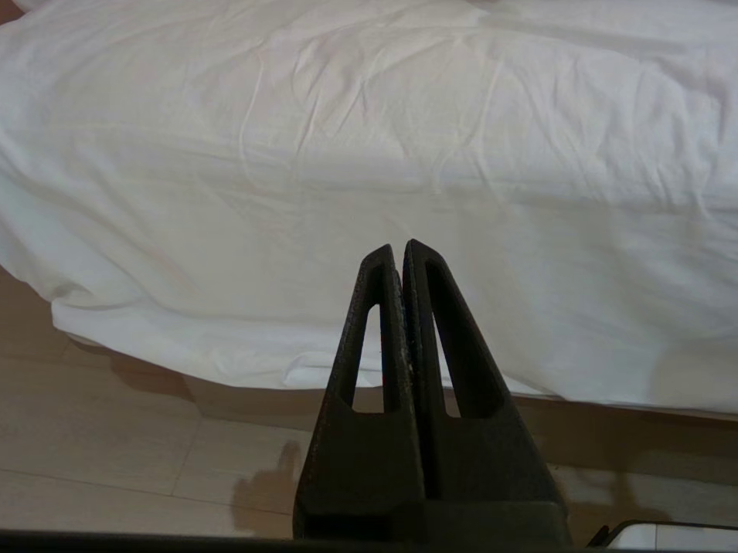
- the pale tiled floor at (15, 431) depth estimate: 0.800 metres
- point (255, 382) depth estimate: 0.510 metres
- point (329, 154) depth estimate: 0.386 metres
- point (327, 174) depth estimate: 0.391 metres
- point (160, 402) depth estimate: 0.828 metres
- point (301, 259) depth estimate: 0.450 metres
